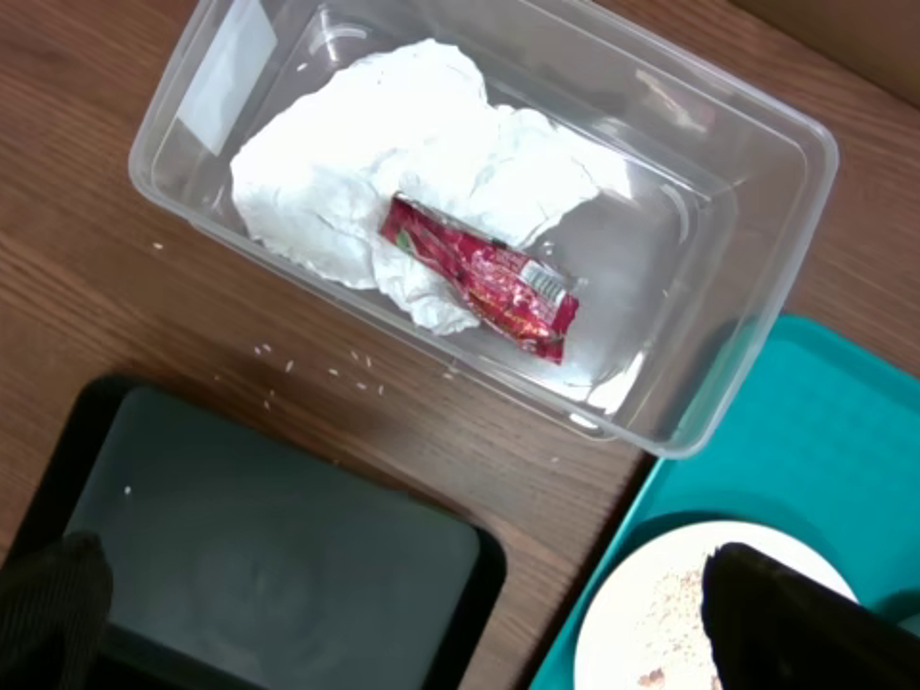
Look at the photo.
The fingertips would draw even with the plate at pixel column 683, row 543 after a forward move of 22.8 cm.
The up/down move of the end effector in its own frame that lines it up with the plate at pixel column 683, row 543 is 21.2 cm down.
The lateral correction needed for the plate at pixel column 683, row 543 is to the right.
